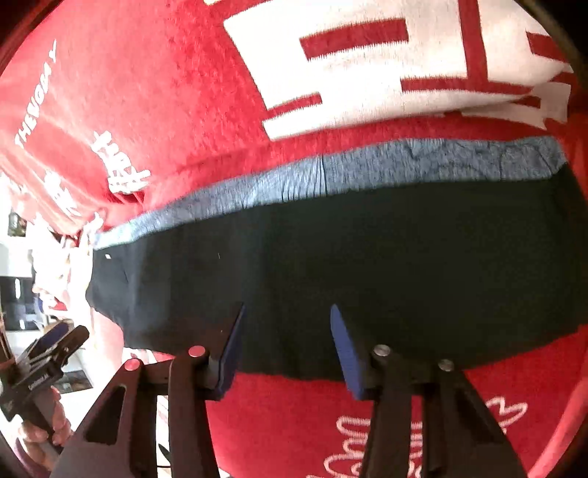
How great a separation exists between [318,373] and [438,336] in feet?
0.322

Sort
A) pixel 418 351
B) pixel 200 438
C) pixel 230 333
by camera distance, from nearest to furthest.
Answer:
pixel 200 438 < pixel 230 333 < pixel 418 351

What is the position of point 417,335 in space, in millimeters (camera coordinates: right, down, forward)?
(93, 60, 137)

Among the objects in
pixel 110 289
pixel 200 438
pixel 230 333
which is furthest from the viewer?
pixel 110 289

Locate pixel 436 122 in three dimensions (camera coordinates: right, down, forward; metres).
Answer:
(0.136, -0.120, 0.151)

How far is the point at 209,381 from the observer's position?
6.5 centimetres

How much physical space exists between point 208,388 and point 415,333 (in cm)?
14.1

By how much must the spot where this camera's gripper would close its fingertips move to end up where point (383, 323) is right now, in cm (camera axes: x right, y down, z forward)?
(6.7, 1.5, 2.0)

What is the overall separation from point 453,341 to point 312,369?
0.373 ft

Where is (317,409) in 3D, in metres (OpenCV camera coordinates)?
(0.024, 0.133, 0.157)

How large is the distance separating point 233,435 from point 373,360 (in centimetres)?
21.8

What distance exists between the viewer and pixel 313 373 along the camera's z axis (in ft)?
0.544

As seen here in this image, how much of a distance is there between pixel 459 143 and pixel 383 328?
155 millimetres

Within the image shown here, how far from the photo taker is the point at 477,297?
121 millimetres

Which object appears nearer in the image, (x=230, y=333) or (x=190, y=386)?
(x=190, y=386)

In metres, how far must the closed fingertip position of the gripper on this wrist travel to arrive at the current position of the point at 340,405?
0.099

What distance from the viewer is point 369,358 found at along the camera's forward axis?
75 millimetres

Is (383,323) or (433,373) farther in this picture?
(383,323)

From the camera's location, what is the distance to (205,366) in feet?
0.233

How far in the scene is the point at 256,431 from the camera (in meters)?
0.176

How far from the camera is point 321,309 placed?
0.172 m

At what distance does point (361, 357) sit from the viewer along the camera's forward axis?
7.5 cm

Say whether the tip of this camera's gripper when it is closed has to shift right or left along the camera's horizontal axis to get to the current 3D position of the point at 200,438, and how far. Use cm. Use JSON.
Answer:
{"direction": "left", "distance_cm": 2.4}

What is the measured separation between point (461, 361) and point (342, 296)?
0.365 ft

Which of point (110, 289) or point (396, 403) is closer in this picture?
point (396, 403)

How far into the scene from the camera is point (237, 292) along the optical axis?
208mm

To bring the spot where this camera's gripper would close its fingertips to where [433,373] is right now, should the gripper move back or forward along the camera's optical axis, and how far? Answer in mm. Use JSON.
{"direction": "back", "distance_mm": 65}
